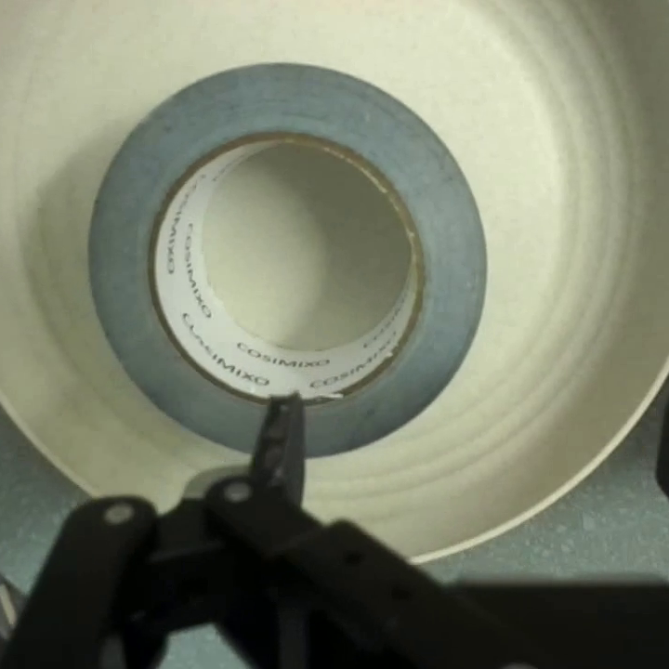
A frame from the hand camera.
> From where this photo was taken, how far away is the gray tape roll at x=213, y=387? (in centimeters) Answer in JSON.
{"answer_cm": 20.8}
